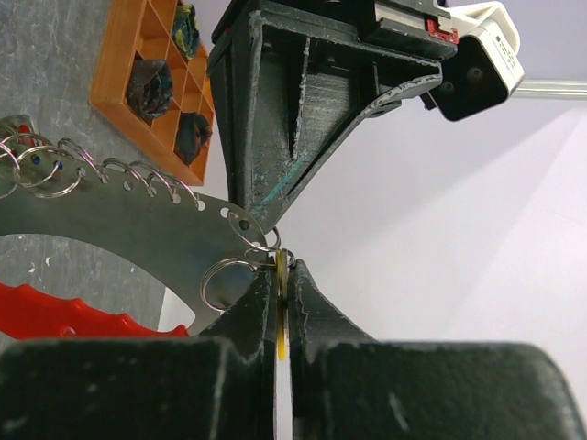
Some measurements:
Depth-wise, how much farther is the spot at pixel [465, 209] than the spot at pixel [463, 49]? The spot at pixel [465, 209] is farther by 64.2 cm.
I need the actual distance from the spot at pixel [531, 310] to the spot at pixel [465, 209], not the on-screen one. approx 23.4 cm
Camera-to-spot at pixel [426, 28] range? Its depth is about 17.6 cm.
Who's farther from the camera here, the spot at pixel [531, 310] or the spot at pixel [415, 134]? The spot at pixel [415, 134] lies farther out.
Which is closer to where the photo was taken from, the spot at pixel [171, 83] or the spot at pixel [556, 223]? The spot at pixel [171, 83], I think.
